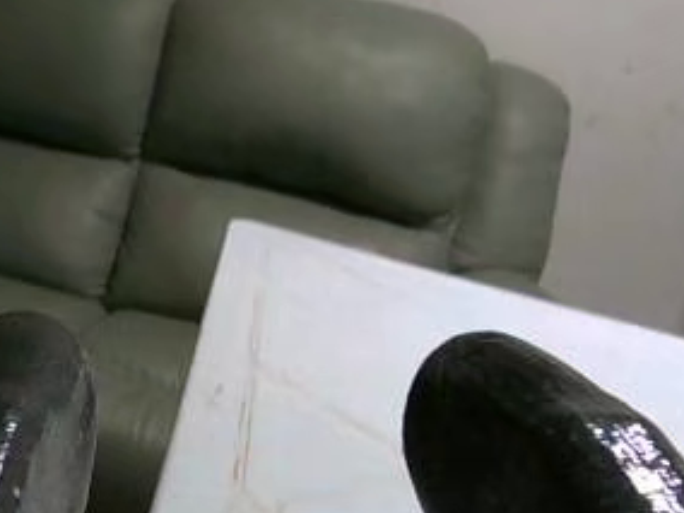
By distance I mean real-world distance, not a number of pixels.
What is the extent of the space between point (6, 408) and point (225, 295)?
23.77 inches

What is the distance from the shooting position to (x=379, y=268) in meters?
0.851

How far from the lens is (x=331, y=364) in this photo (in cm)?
59.8

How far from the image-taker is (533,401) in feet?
0.283

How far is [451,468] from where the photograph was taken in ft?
0.318

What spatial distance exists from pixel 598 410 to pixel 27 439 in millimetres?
46

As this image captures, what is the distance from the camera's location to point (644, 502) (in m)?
0.073

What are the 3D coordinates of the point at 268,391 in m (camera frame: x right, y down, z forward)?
(-0.041, 0.074, 0.529)

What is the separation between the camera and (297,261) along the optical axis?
0.804 metres

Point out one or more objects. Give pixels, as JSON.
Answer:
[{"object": "grey-green leather sofa", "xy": [8, 167]}]

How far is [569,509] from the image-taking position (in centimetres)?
7.5

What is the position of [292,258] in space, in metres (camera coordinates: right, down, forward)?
(-0.042, 0.002, 0.807)

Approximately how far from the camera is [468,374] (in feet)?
0.316
